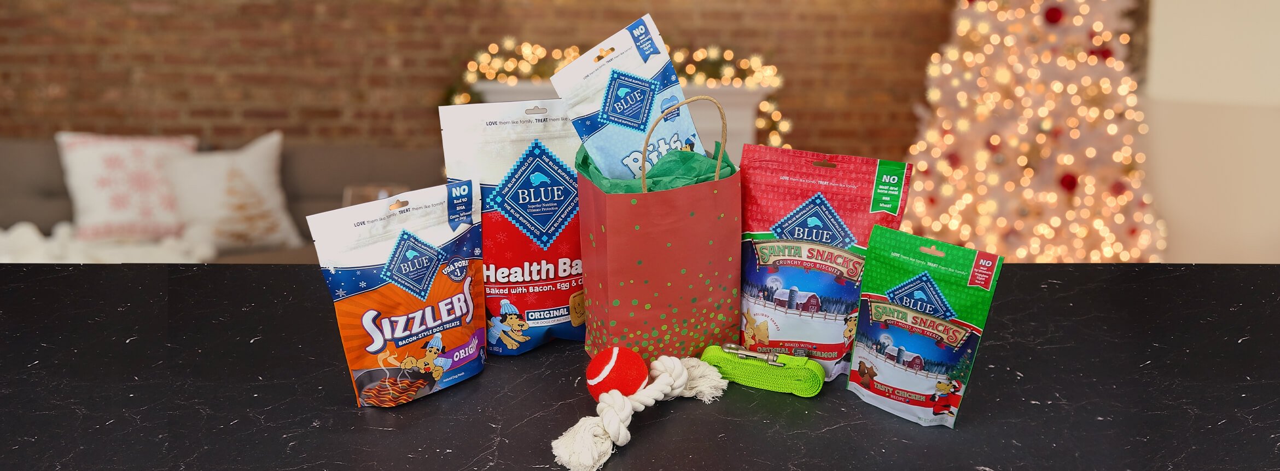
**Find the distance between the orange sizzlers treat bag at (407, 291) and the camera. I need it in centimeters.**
about 105.7 centimeters

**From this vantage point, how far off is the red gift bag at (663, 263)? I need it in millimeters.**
about 1085 millimeters

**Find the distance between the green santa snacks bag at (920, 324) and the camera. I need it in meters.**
about 1.017 meters

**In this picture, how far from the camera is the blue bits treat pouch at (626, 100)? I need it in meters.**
about 1.106 meters

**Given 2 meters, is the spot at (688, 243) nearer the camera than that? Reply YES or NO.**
YES

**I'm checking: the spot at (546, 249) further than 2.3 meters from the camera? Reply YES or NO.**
NO

